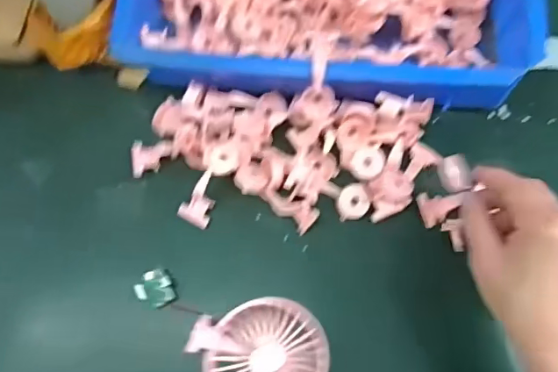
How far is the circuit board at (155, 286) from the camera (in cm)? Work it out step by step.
Endpoints: (133, 289), (176, 289)
Actual size ≈ 3.7 cm
Apparent size = 176 - 133 = 43 px
Focal length ≈ 500 px
Distance = focal length · actual size / apparent size = 500 · 3.7 / 43 = 43.0 cm
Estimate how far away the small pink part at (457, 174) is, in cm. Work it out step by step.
Endpoints: (455, 154), (455, 193)
Actual size ≈ 3.1 cm
Apparent size = 193 - 154 = 39 px
Distance = focal length · actual size / apparent size = 500 · 3.1 / 39 = 39.7 cm
